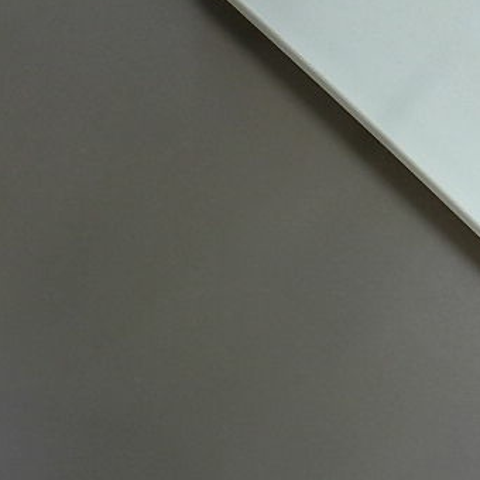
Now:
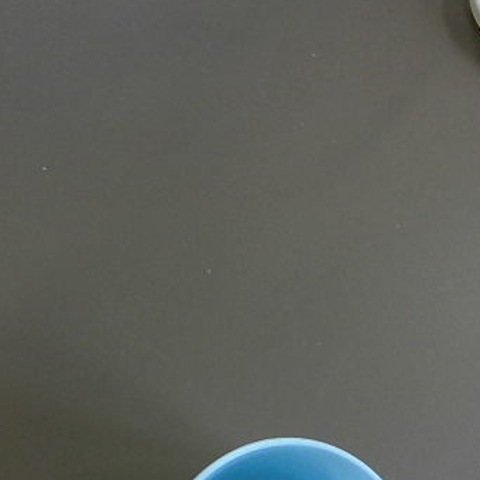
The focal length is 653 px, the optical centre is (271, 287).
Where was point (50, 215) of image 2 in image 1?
out of view
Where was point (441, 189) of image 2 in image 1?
[131, 116]
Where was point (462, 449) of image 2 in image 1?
[117, 365]
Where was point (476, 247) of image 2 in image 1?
[161, 173]
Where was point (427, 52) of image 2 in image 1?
out of view
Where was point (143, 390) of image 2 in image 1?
out of view
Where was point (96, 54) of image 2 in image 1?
out of view
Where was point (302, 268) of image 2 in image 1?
out of view
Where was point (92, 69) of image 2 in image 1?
out of view
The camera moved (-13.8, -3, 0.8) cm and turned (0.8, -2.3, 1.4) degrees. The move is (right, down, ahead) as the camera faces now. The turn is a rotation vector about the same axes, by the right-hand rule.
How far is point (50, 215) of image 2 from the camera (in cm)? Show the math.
In image 1: out of view, so can't triangulate
Depth by eye ≈ 27.8 cm
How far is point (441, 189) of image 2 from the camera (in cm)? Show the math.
In image 1: (131, 116)
Lens distortion: small
With the camera's turn undone = (131, 116) rotated by (-0.8, 2.3, -1.4) degrees = (155, 130)
Parallax in x = 155 - 441 = -286 px
Pixels from centre = 155 - 271 = -116 px
Depth = (focal length · move right - pixels from centre · move ahead) / parallax = (653 · (-13.8) - (-116) · 0.8) / (-286) = (-9011.4 - (-92.8)) / (-286) = -8918.6 / (-286) = 31.2 cm
